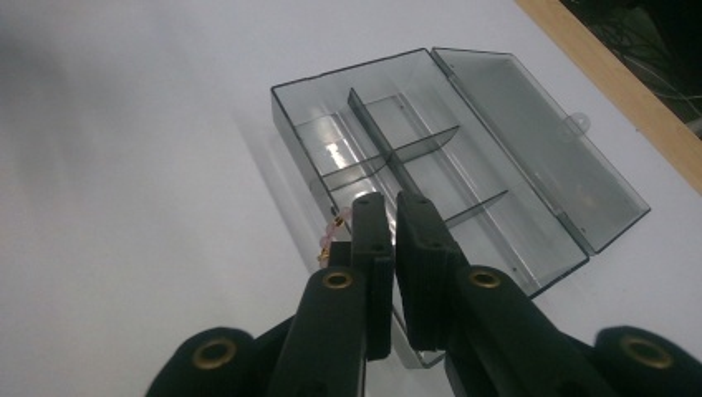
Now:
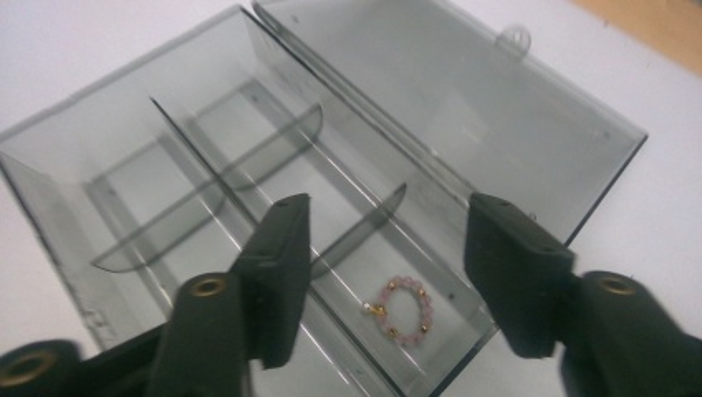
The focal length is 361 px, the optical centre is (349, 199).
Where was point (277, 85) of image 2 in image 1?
[419, 102]
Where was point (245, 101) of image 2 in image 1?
[394, 106]
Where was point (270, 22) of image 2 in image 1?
[443, 64]
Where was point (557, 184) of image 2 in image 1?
[589, 222]
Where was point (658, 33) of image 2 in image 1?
[668, 147]
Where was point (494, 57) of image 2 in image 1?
[562, 128]
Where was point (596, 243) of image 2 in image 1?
[607, 265]
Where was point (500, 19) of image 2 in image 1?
[571, 105]
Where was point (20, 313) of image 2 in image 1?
[236, 200]
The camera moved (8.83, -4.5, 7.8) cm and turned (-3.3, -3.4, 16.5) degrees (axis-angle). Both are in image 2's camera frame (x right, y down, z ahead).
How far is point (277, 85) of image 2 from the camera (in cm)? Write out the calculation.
Match in image 1: (419, 102)
Lens distortion: small
Corrected for the turn = (419, 102) rotated by (3.3, 3.4, -16.5) degrees = (408, 59)
Shift in x = 408 - 277 = 131 px
Pixels from centre = 408 - 349 = 59 px
Depth = (focal length · move right - pixels from centre · move ahead) / shift = (361 · 8.83 - 59 · 7.8) / 131 = (3187.63 - 460.2) / 131 = 2727.43 / 131 = 20.8 cm
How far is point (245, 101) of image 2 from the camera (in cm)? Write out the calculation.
Match in image 1: (394, 106)
Lens distortion: small
Corrected for the turn = (394, 106) rotated by (3.3, 3.4, -16.5) degrees = (385, 71)
Shift in x = 385 - 245 = 140 px
Pixels from centre = 385 - 349 = 36 px
Depth = (focal length · move right - pixels from centre · move ahead) / shift = (361 · 8.83 - 36 · 7.8) / 140 = (3187.63 - 280.8) / 140 = 2906.83 / 140 = 20.8 cm
